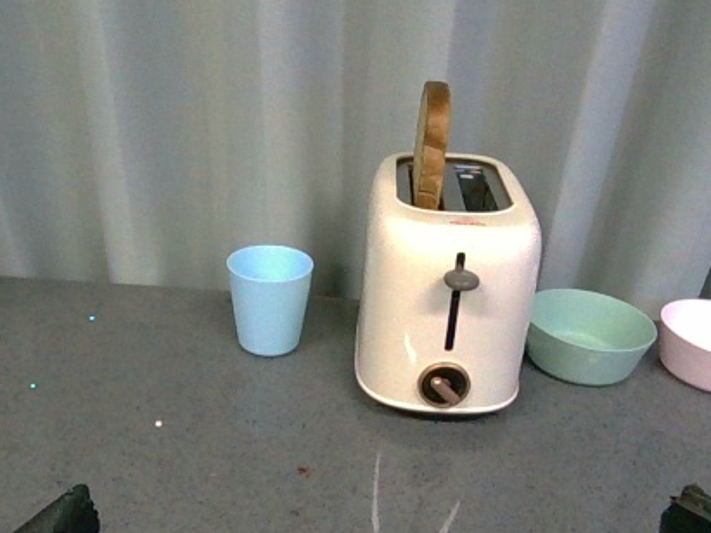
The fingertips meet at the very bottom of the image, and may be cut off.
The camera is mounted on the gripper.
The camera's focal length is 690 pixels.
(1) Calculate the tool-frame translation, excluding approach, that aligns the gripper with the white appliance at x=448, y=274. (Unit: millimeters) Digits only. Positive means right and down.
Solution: 82, 111
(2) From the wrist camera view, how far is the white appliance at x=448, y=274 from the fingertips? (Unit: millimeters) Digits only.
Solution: 387
